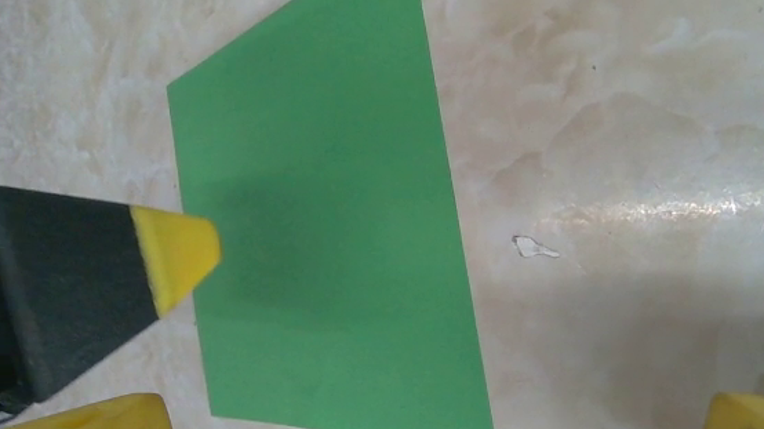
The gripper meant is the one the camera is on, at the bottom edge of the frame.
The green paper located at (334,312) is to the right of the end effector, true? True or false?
false
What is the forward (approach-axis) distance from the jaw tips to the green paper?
roughly 129 mm
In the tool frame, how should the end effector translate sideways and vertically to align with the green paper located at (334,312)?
44 mm to the left; 70 mm down
